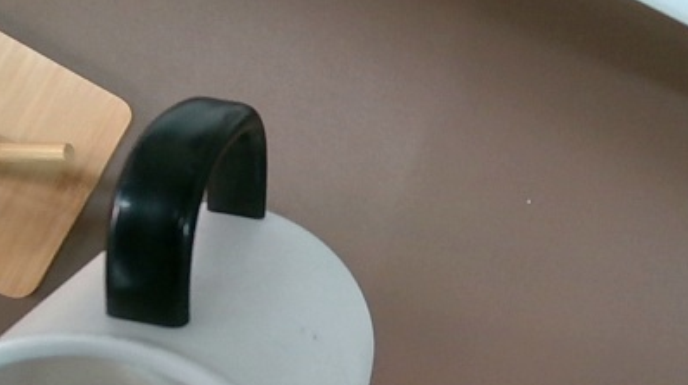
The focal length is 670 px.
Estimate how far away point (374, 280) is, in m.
0.539
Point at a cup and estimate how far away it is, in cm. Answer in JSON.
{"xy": [192, 373], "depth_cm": 11.5}
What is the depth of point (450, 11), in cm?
53.0
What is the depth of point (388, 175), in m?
0.532
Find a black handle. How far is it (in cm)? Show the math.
Location: (203, 149)
Endpoints: (170, 325), (205, 98)
Size in the image = √((205 - 170)² + (325 - 98)²) = 230 px
Physical size ≈ 4.4 cm
Depth = focal length × physical size / size in the image = 670 × 4.4 / 230 = 12.8 cm
